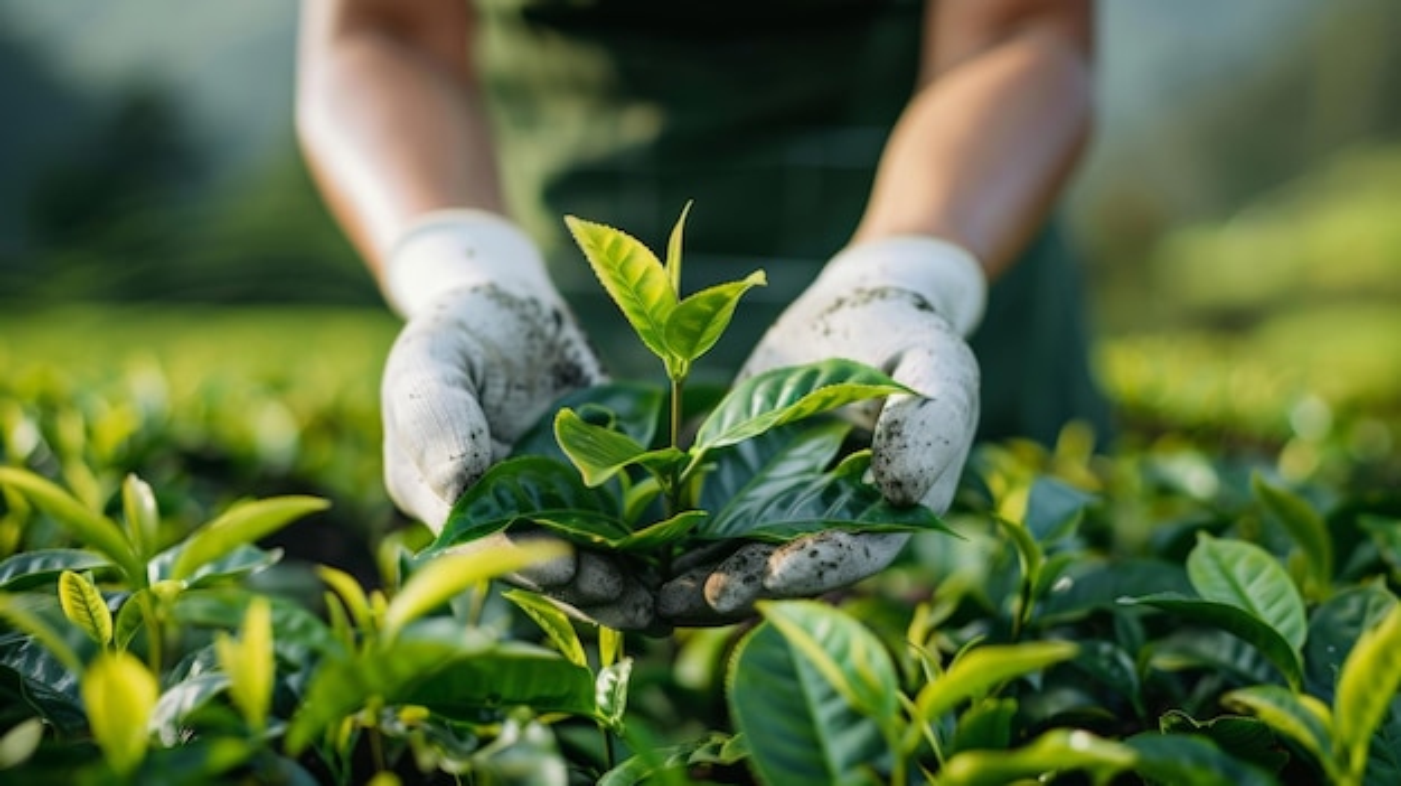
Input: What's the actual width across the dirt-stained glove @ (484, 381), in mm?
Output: 96 millimetres.
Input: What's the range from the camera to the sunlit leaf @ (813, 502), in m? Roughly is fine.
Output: 0.80 metres.
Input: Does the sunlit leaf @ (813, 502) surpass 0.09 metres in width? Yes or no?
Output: No.
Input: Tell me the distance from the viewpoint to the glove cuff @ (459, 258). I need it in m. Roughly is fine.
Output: 1.01 metres.
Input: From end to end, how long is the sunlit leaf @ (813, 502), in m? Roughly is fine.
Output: 0.09 metres.
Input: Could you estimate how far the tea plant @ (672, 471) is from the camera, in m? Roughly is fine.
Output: 0.78 metres.
